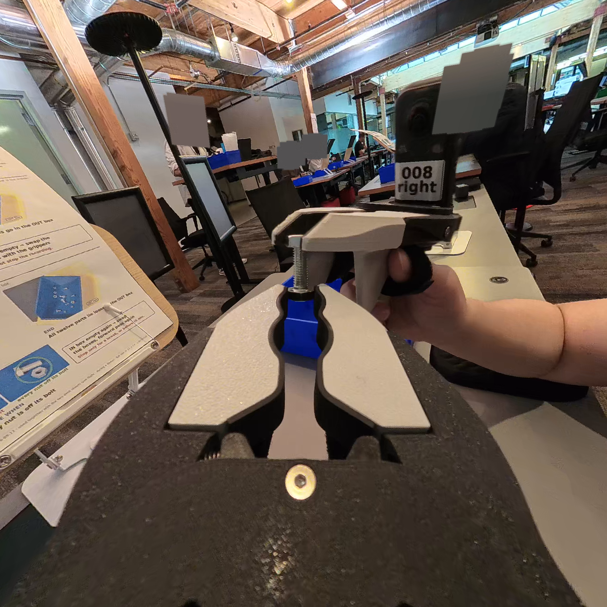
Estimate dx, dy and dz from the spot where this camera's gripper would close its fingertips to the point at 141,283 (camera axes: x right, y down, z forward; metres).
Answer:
(-0.280, -0.027, 0.297)

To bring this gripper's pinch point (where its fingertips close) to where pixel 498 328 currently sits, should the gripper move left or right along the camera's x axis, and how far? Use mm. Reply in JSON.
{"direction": "right", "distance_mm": 211}

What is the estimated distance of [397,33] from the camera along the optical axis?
4.50 m

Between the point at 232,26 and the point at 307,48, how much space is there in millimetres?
1403

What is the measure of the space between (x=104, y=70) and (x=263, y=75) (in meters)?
3.12

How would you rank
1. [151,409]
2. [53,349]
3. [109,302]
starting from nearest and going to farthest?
[151,409] < [53,349] < [109,302]

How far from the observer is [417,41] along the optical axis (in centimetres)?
444.0

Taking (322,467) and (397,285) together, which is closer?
(322,467)

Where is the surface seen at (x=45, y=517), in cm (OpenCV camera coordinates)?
(-35.1, 29.0, 34.6)

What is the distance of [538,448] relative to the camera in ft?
0.95

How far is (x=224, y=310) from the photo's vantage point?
7.440 ft

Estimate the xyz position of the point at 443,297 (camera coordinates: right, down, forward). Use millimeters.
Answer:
(115, -5, 209)

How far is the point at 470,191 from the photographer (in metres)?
1.45

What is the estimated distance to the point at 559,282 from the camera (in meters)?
1.64

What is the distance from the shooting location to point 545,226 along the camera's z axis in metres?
2.35

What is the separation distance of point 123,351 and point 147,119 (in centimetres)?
589.6

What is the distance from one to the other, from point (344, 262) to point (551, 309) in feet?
0.97

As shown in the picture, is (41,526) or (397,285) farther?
(41,526)

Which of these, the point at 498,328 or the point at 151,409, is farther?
the point at 498,328

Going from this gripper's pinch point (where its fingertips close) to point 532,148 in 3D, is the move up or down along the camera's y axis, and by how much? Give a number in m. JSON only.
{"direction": "up", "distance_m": 0.918}

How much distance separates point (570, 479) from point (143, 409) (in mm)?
399

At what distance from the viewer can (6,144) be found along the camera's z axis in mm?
2793

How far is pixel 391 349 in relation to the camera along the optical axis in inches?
3.43

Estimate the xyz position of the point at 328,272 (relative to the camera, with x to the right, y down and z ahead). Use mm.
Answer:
(18, -22, 183)

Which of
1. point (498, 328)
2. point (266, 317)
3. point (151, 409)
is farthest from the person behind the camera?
point (498, 328)

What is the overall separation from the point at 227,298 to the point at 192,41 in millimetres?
3539

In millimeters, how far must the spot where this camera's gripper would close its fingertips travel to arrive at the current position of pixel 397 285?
63
